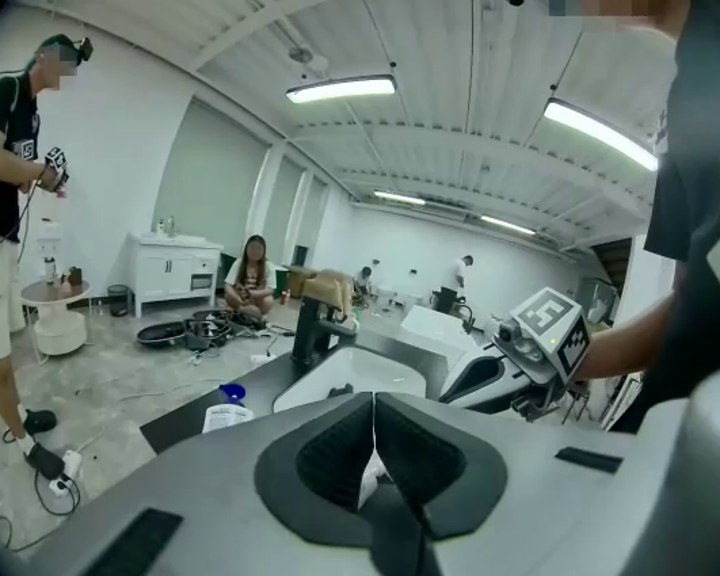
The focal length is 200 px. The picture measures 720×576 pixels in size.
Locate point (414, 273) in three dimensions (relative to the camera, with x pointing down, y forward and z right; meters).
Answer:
(-0.349, 4.632, 1.253)

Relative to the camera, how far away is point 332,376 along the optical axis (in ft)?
2.00

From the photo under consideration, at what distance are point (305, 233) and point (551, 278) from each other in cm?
577.2

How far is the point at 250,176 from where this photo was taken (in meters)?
2.91

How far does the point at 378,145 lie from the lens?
2.91 meters

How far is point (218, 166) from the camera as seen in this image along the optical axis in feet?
7.70

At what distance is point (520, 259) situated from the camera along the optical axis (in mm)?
3936

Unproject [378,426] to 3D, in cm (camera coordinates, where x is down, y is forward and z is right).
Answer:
(7.4, 9.7, 1.0)

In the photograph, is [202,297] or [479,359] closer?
[479,359]

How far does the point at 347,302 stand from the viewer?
2.537 feet

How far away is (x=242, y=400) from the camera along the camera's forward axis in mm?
331

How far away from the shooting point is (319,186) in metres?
4.43

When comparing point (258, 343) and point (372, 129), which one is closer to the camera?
point (258, 343)

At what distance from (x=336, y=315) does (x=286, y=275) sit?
10.193ft

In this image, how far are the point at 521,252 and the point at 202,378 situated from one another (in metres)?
5.72

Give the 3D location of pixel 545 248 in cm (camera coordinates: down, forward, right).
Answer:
(-90.9, 356.8, 413.9)

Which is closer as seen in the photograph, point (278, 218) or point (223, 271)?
point (223, 271)

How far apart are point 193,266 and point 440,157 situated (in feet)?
12.05

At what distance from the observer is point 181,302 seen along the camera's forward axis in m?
2.09

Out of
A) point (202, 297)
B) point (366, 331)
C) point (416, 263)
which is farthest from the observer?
point (416, 263)

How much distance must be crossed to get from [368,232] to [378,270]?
38.23 inches

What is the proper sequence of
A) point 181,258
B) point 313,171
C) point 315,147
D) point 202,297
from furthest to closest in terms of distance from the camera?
point 313,171
point 315,147
point 202,297
point 181,258

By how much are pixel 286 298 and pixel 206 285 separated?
1310 mm
